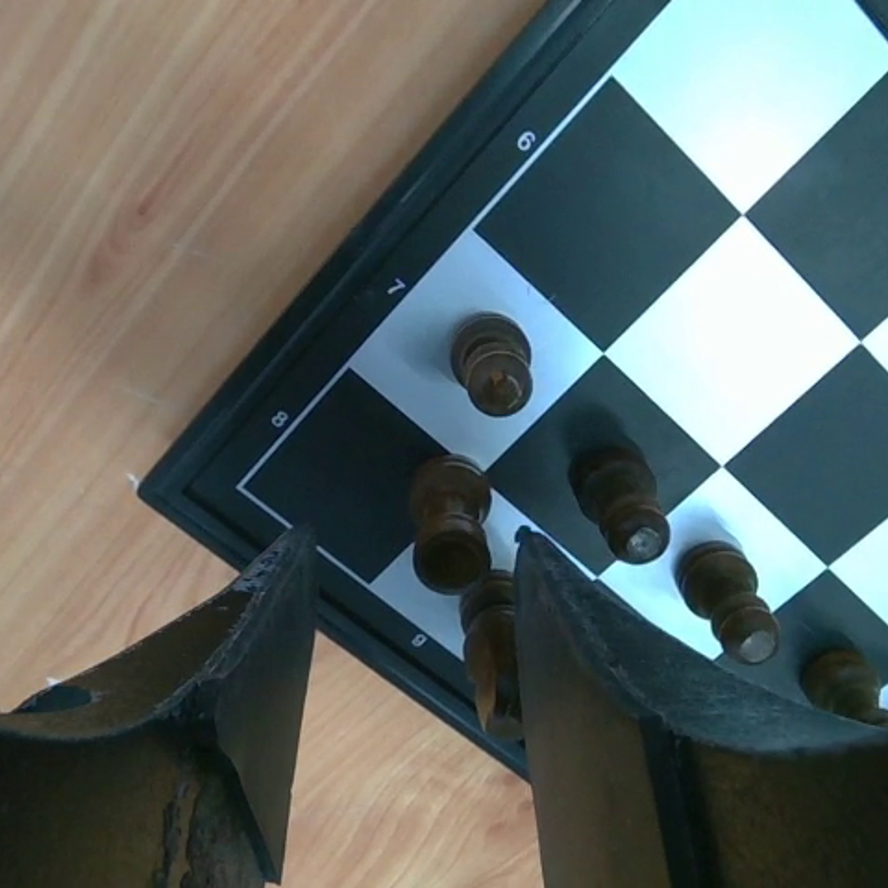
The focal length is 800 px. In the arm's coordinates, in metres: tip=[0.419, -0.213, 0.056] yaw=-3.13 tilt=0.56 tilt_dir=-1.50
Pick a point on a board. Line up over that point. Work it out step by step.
Board: at (814, 217)
Going straight down, the gripper lands at: (415, 545)
Gap right in the image ≈ 0.073 m
Gap up in the image ≈ 0.059 m
Image right, in the arm's axes = (cos(yaw), sin(yaw)) = (cos(-3.13), sin(-3.13)) = (-1.000, -0.012)
Image up, in the arm's axes = (-sin(yaw), cos(yaw)) = (0.012, -1.000)
Move = gap right · image right + gap up · image up = 0.073 · (-1.000, -0.012) + 0.059 · (0.012, -1.000) = (-0.072, -0.060) m
Target = tip + move = (0.419, -0.213) + (-0.072, -0.060) = (0.347, -0.273) m
Distance to move = √((-0.072)² + (-0.060)²) = 0.094 m
Lined up already (within 0.02 m)? 0.094 ≥ 0.02, so no
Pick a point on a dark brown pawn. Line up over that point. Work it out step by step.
Dark brown pawn: at (716, 578)
Going straight down, the gripper lands at: (415, 545)
Gap right in the image ≈ 0.062 m
Gap up in the image ≈ -0.013 m
Image right, in the arm's axes = (cos(yaw), sin(yaw)) = (cos(-3.13), sin(-3.13)) = (-1.000, -0.012)
Image up, in the arm's axes = (-sin(yaw), cos(yaw)) = (0.012, -1.000)
Move = gap right · image right + gap up · image up = 0.062 · (-1.000, -0.012) + (-0.013) · (0.012, -1.000) = (-0.062, 0.012) m
Target = tip + move = (0.419, -0.213) + (-0.062, 0.012) = (0.357, -0.201) m
Distance to move = √((-0.062)² + 0.012²) = 0.063 m
Lined up already (within 0.02 m)? 0.063 ≥ 0.02, so no
